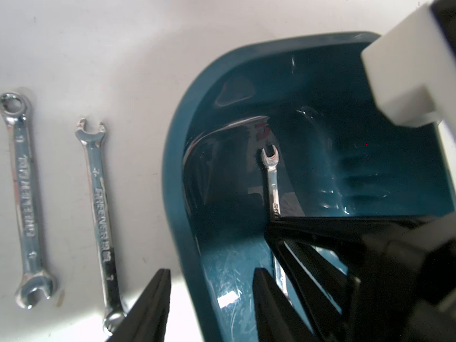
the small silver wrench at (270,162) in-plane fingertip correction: Right 4.1 cm / up 2.9 cm.
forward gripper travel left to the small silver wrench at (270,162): 6.3 cm.
